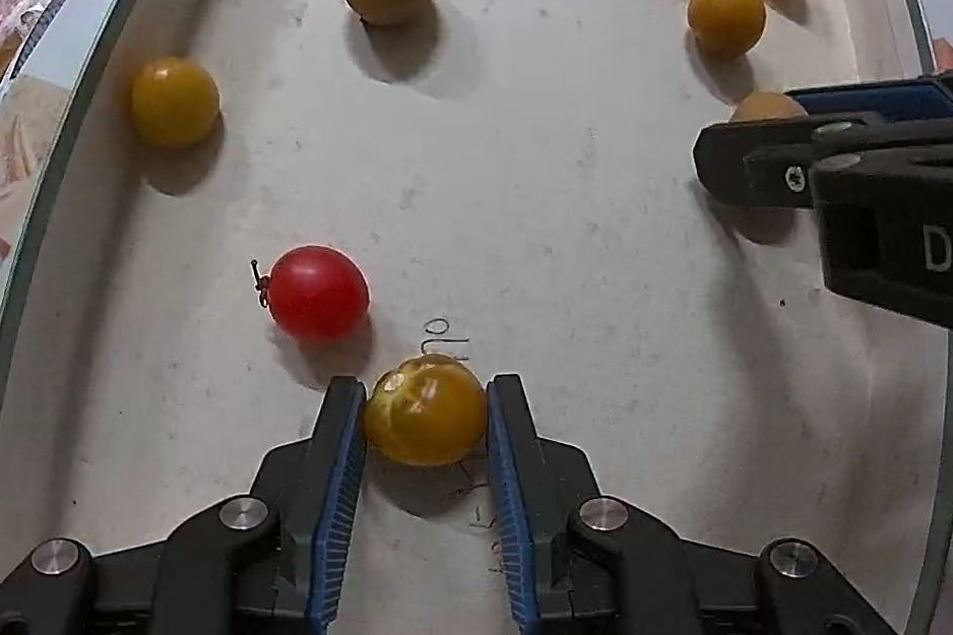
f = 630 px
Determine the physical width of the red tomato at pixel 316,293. Approximately 1.9 cm.
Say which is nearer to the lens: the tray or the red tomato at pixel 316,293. Should be the red tomato.
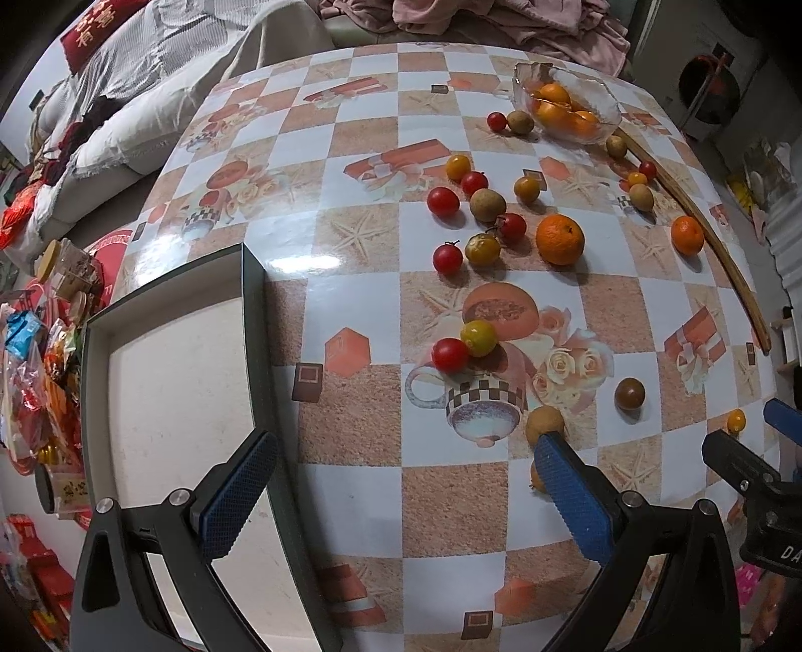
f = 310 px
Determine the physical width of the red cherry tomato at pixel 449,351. Approximately 2.2 cm.
